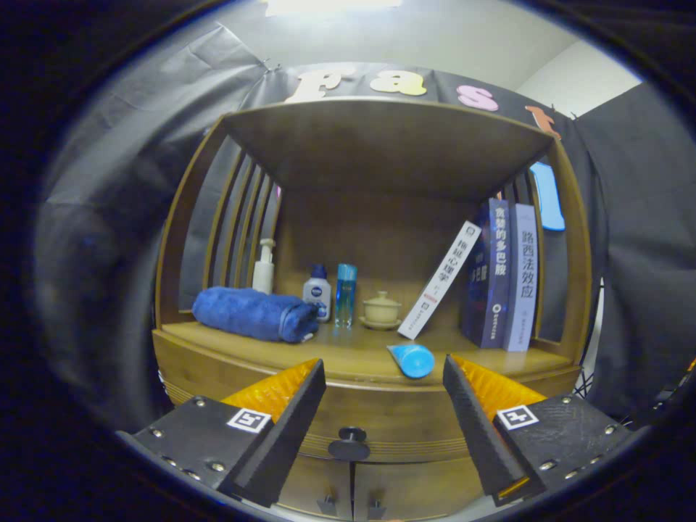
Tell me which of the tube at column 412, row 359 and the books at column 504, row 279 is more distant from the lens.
The books sits farther back.
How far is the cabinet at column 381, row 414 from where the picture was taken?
The cabinet at column 381, row 414 sits about 0.160 metres away.
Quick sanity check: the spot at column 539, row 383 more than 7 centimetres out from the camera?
yes
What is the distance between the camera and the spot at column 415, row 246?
Approximately 0.561 metres.
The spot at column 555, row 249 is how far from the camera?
Estimated at 0.550 metres.
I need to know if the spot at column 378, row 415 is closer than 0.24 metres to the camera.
yes
